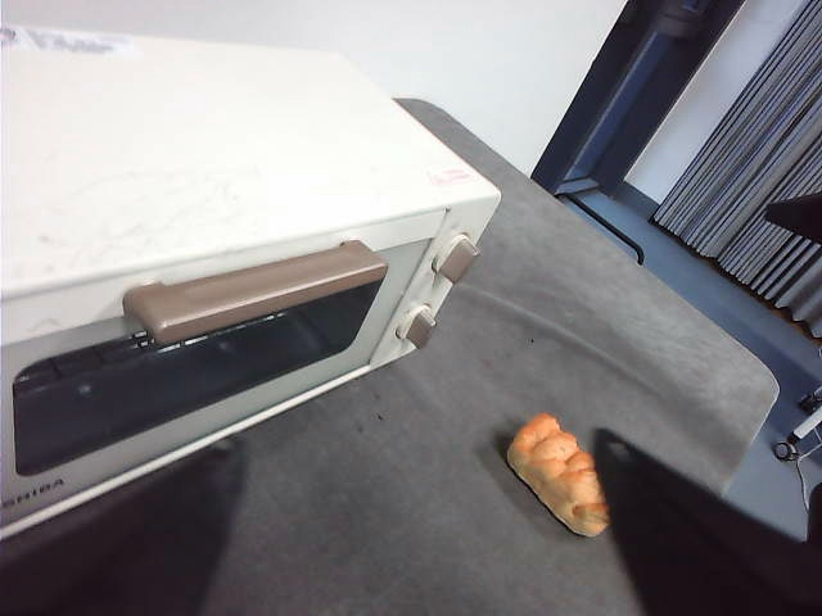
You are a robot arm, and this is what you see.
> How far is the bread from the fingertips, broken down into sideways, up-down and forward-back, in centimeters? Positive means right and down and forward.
10.5, 21.8, 31.2
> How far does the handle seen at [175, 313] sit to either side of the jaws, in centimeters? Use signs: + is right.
-10.2
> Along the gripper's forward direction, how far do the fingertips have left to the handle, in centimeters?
12.0
